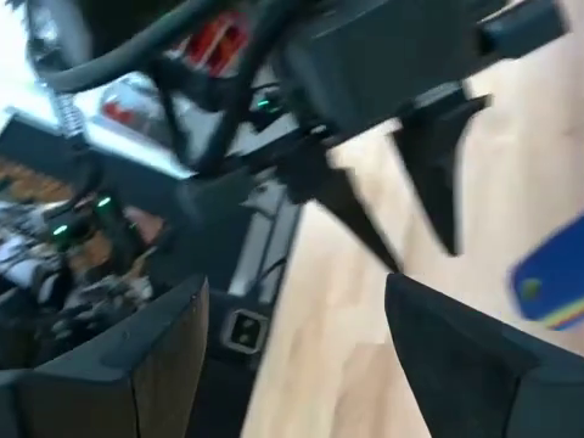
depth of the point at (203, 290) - 9.4 cm.
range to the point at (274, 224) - 255.3 cm.
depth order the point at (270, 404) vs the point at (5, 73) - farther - The point at (5, 73).
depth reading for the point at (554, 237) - 18.5 cm.
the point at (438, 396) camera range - 8.3 cm.
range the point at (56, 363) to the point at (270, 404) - 40.9 cm.
